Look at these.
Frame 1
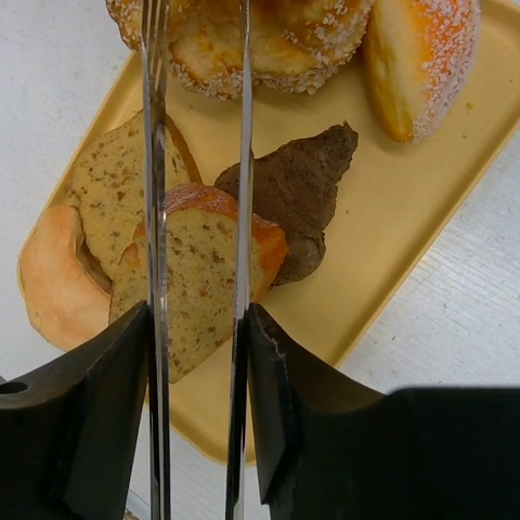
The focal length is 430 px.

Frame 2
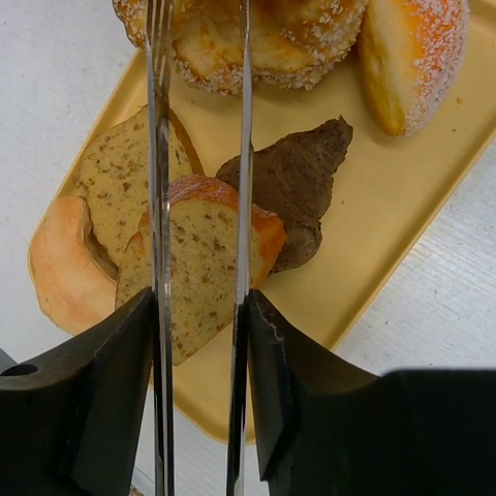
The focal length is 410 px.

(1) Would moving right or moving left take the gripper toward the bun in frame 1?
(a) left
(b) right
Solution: b
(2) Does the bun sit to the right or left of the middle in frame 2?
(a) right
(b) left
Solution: a
